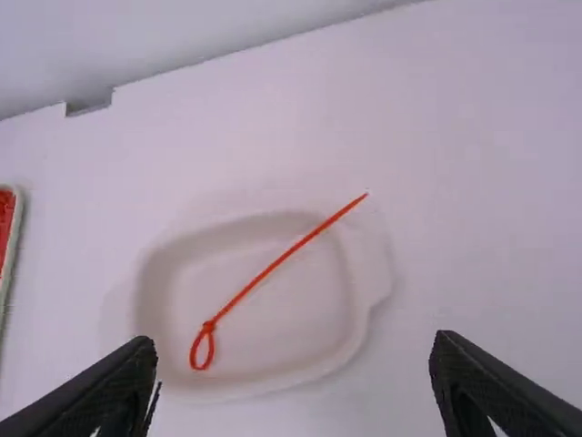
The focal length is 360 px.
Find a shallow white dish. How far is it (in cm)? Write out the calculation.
Position in the image: (300, 325)
Edges: (103, 318), (390, 267)
Size in the image = sqrt((390 - 103)**2 + (318 - 267)**2) = 291 px
True size ~ 24.2 cm
Depth = focal length * true size / size in the image = 360 * 24.2 / 291 = 29.9 cm
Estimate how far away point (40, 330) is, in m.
0.346
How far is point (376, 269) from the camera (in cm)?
28.6
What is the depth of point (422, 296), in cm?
29.5
